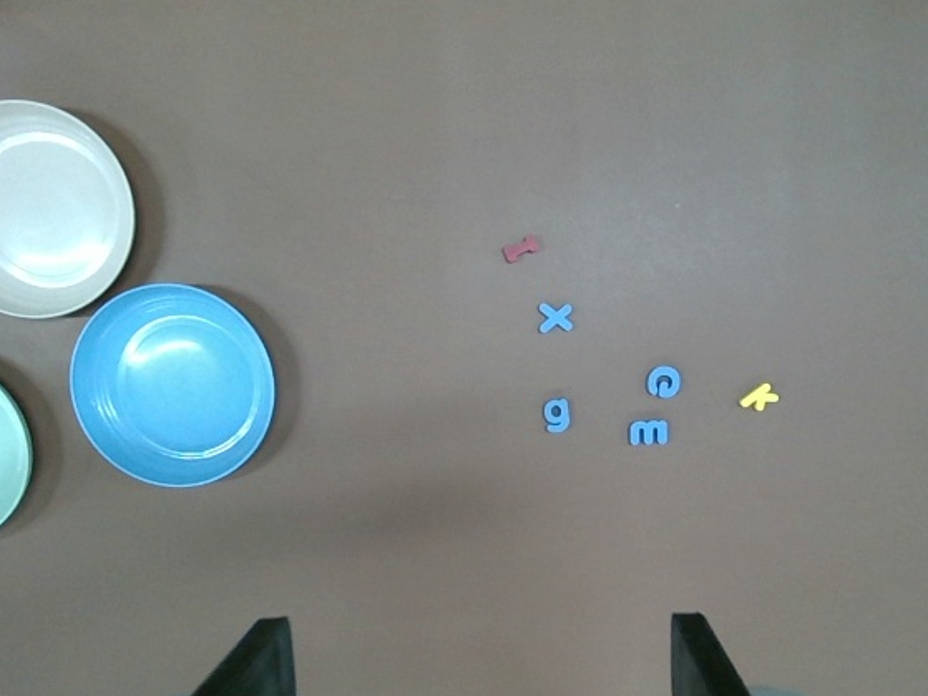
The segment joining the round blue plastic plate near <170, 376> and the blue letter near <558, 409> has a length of 38.4 cm.
